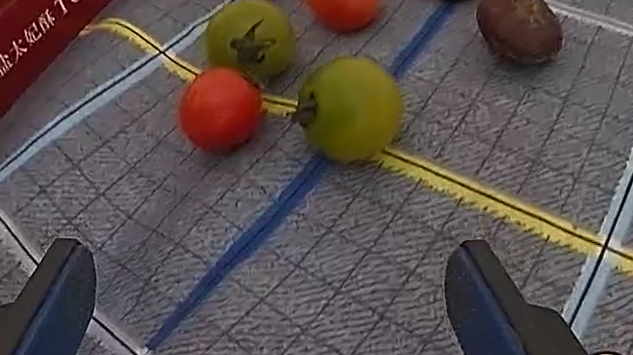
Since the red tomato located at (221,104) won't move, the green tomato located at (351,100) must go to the left in the image to meet it.
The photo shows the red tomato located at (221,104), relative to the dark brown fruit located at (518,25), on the left.
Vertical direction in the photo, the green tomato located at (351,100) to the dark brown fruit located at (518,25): up.
